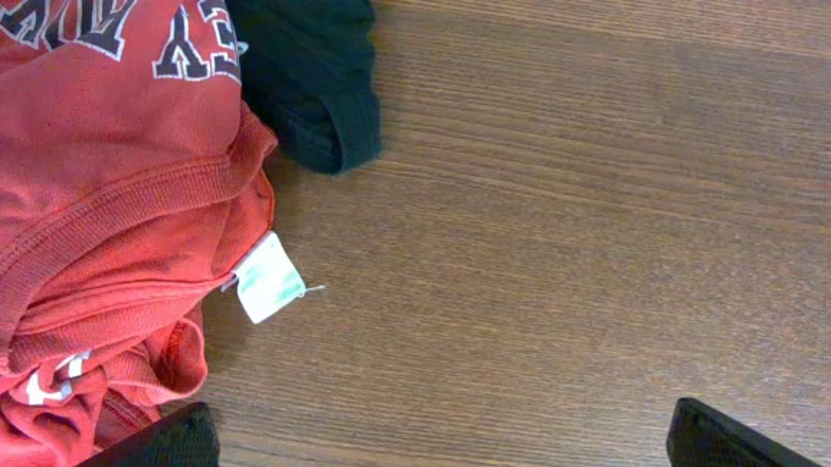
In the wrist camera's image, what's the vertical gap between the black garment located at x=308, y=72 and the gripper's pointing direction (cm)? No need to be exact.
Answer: 5 up
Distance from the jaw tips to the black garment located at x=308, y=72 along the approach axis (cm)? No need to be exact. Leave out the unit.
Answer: 18
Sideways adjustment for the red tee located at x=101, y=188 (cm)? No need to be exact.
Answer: 14 left
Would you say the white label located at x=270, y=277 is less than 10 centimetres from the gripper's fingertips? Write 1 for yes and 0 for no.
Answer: 0
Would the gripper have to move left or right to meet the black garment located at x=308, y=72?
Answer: left
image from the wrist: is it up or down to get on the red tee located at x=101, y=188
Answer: up
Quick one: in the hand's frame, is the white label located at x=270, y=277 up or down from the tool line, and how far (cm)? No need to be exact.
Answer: 4 down
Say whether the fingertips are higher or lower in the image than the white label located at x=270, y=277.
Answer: lower
